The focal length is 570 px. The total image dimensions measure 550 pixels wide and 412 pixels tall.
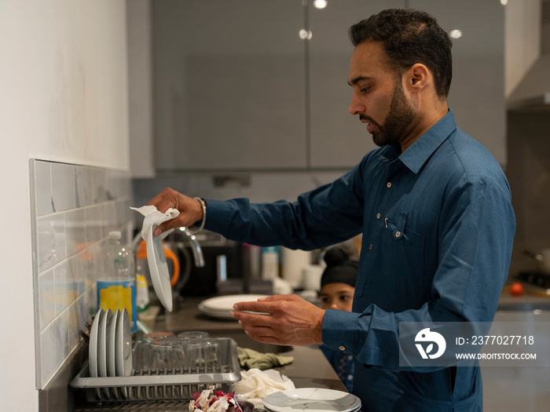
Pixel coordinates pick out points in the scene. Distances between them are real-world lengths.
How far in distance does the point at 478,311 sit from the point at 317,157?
163cm

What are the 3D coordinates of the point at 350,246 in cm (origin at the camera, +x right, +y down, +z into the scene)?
(26, 14, 200)

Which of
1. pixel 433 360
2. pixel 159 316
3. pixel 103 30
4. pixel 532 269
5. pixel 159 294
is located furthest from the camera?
pixel 532 269

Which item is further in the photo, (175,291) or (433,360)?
(175,291)

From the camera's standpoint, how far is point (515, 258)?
9.73ft

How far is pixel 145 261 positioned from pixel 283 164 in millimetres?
759

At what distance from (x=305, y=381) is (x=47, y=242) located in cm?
67

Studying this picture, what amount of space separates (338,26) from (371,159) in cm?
125

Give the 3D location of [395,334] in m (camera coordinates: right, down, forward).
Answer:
(0.20, 0.22, 0.96)

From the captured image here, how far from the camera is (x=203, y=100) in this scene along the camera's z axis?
246 centimetres

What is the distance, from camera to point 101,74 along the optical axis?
1.74 m

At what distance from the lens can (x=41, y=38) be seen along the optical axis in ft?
3.54

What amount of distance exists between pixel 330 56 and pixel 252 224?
1.23 meters

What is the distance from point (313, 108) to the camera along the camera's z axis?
252cm

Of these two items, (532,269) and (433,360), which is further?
(532,269)

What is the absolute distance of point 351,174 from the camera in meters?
1.52

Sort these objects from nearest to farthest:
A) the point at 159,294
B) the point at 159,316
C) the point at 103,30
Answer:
1. the point at 159,294
2. the point at 103,30
3. the point at 159,316

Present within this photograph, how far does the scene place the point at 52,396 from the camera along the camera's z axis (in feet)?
3.40

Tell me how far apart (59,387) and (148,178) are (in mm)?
1725

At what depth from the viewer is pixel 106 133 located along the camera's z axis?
181 centimetres

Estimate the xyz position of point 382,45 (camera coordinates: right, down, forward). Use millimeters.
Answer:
(220, -331, 1180)

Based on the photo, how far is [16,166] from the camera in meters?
0.92

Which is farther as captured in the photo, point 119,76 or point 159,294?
point 119,76
